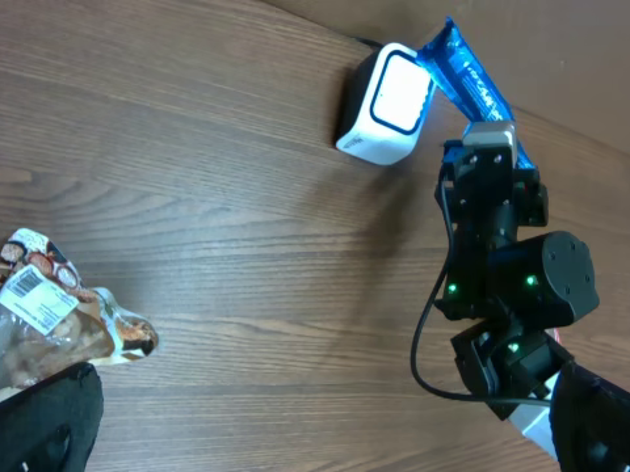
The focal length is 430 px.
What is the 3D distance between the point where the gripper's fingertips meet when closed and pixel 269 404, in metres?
0.419

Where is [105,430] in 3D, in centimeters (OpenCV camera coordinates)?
(-19.9, 18.5, 40.3)

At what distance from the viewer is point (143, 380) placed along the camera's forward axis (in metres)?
0.422

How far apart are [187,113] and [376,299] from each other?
0.321m

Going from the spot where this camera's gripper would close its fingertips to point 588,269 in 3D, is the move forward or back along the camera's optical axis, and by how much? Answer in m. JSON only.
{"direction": "forward", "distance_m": 0.239}

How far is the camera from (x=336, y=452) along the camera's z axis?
51.6 centimetres

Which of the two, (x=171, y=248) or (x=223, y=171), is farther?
(x=223, y=171)

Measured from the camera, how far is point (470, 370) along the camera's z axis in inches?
14.62

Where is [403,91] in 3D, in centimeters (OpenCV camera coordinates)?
(10.4, -17.1, 50.1)

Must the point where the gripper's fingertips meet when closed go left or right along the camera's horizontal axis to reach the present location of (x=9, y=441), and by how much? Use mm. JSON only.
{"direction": "left", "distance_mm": 50}

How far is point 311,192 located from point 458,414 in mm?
389

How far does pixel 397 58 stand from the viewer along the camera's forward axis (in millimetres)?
487

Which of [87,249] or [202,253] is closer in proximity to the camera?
[87,249]

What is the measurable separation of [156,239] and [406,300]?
332mm

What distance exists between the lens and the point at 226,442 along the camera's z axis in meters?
0.455

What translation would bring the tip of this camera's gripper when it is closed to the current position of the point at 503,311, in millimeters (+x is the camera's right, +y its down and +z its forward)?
(160, 30, 264)

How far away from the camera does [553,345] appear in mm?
374

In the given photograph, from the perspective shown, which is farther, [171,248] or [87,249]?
[171,248]

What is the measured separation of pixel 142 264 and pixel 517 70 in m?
0.572

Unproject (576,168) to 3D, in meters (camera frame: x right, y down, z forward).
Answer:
(0.492, -0.127, 0.789)

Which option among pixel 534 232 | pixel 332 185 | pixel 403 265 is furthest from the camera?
pixel 534 232

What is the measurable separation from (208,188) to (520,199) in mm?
317

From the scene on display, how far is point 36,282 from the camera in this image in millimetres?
336

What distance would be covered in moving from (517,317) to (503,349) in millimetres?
31

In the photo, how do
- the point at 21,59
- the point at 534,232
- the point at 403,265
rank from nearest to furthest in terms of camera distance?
the point at 21,59, the point at 403,265, the point at 534,232

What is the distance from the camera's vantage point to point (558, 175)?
0.762 meters

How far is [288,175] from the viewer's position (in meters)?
0.510
